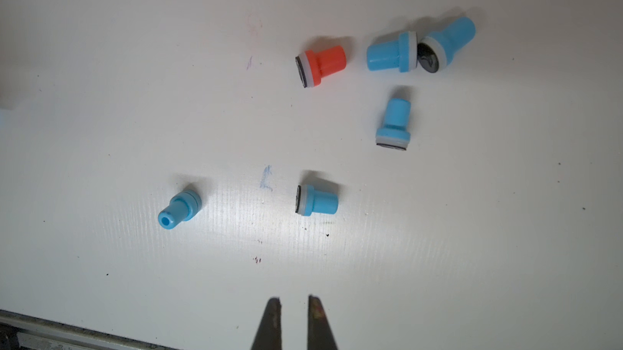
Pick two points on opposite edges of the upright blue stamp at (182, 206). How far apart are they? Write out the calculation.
Real size ≈ 4.2 cm
Edge pixels: (163, 227), (196, 193)
Apparent size = √((196 − 163)² + (227 − 193)²) = 47 px
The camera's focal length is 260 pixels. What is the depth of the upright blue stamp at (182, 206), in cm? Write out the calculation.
Distance from the camera = focal length × real size / apparent size = 260 × 4.2 / 47 = 23.2 cm
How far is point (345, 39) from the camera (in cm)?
20.8
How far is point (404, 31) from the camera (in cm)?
20.1
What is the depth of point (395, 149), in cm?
20.6
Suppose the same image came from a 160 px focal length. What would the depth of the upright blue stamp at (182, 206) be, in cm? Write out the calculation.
Distance from the camera = focal length × real size / apparent size = 160 × 4.2 / 47 = 14.3 cm
